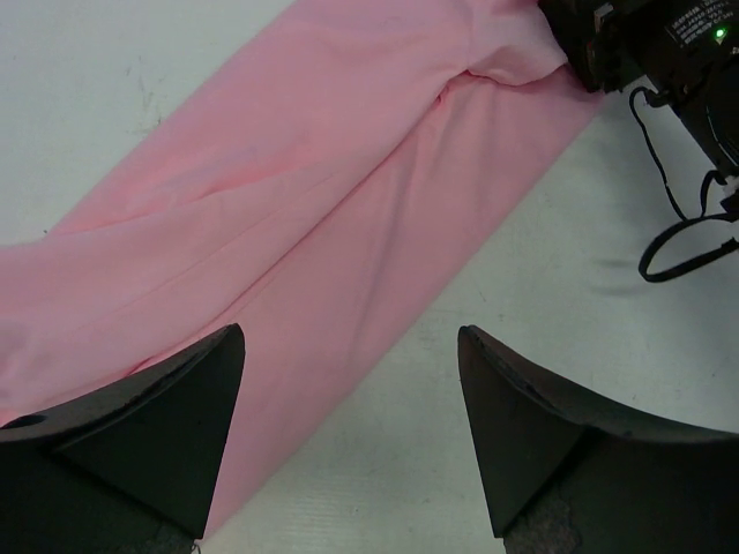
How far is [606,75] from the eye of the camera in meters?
0.314

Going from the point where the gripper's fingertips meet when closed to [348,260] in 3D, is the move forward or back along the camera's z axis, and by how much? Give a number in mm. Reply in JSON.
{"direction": "forward", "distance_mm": 155}

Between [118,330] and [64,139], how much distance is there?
129mm

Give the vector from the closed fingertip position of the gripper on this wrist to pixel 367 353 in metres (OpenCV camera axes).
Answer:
(0.005, 0.030, 0.148)

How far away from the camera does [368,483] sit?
286mm

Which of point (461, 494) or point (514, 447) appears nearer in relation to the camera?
point (514, 447)

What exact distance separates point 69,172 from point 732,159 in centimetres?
39.0

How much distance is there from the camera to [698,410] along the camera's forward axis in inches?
13.05

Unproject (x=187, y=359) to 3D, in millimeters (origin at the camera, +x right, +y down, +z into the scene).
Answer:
(-44, 19, 110)

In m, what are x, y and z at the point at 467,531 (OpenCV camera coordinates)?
(0.065, 0.161, 0.291)

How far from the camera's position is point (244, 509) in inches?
10.68

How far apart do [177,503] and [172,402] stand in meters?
0.023

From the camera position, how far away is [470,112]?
1.107ft

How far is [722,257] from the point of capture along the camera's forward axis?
355 millimetres

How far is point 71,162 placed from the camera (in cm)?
28.5

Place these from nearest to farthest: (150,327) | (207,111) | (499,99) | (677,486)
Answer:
(677,486) < (150,327) < (207,111) < (499,99)

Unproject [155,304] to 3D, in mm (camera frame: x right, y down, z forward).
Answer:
(-131, 14, 280)

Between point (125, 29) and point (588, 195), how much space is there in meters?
0.351

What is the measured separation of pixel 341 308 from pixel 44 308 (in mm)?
175

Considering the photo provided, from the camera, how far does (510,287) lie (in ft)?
1.053

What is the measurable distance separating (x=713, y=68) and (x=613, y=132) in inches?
4.25

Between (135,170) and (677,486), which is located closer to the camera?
(677,486)

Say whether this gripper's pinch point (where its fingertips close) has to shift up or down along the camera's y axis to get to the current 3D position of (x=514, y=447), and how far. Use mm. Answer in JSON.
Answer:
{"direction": "down", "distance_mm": 17}

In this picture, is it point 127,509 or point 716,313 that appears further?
point 716,313

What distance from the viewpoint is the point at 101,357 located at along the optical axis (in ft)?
0.863

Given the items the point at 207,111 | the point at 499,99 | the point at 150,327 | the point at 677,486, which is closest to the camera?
the point at 677,486

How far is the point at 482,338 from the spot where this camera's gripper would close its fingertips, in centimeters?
4.4
